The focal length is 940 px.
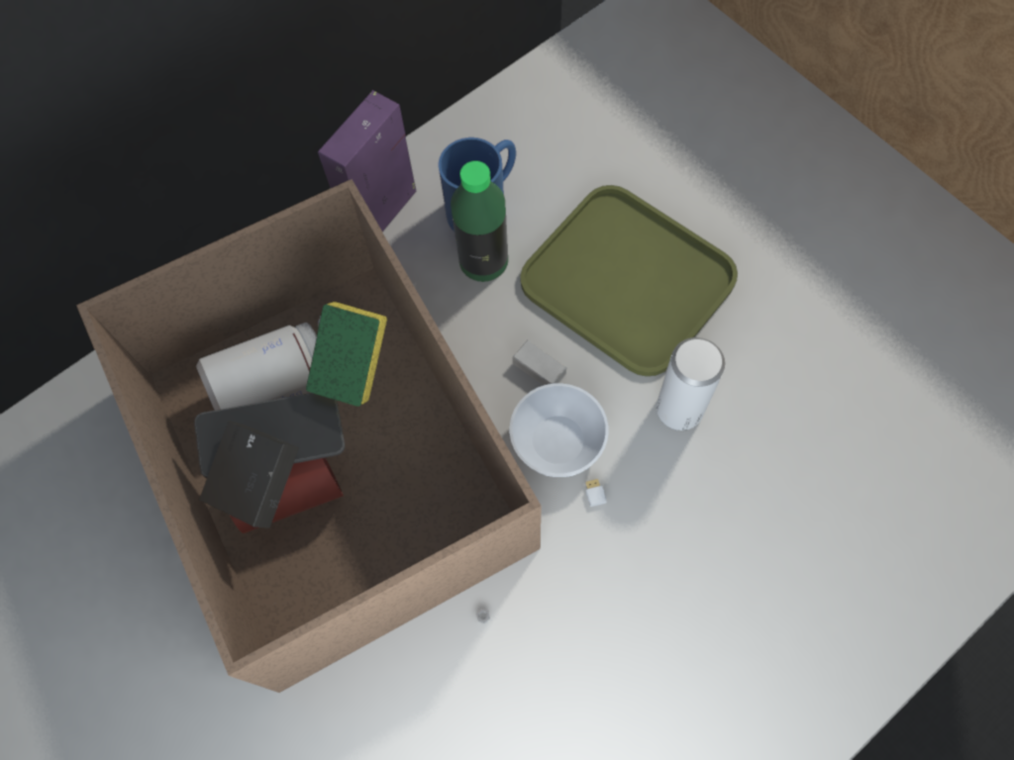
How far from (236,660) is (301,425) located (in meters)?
0.242

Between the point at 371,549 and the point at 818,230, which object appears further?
the point at 818,230

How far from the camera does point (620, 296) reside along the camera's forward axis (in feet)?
3.609

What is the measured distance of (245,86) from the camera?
1262 mm

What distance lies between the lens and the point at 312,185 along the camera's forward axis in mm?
1516

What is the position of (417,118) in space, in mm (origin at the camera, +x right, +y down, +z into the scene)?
(-151, -440, 1575)

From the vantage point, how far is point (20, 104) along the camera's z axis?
105.4 centimetres

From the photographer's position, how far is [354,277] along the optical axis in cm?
112.0

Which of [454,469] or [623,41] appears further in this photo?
[623,41]

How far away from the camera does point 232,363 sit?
3.223ft

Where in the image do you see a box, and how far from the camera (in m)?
(372, 157), 1.029 m

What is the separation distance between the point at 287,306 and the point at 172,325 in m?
0.136

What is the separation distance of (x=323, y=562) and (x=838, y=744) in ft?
1.784

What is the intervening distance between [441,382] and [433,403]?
3.1cm

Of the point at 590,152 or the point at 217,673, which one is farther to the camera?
the point at 590,152

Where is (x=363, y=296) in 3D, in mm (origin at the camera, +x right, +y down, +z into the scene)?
(-169, -99, 1110)

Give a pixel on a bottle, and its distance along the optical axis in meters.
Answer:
(479, 224), 1.002 meters

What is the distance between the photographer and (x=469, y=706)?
928 mm

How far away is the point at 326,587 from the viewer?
3.201ft
